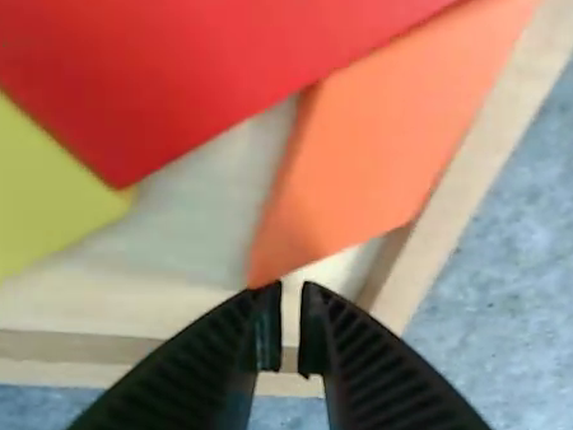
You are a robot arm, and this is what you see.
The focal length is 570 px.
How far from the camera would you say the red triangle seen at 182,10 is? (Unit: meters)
0.076 m
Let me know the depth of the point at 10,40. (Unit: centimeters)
7.8 cm
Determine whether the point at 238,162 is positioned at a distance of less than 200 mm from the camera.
yes
